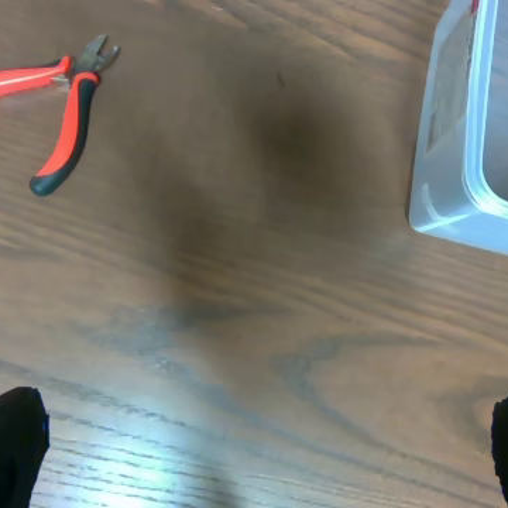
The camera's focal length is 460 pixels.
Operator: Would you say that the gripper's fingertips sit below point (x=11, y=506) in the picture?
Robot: no
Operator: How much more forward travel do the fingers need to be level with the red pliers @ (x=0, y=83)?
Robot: 0.221 m
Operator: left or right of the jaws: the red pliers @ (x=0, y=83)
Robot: left
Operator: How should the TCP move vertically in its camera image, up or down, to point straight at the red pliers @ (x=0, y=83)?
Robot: up
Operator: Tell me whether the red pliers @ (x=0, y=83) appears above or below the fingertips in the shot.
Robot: above
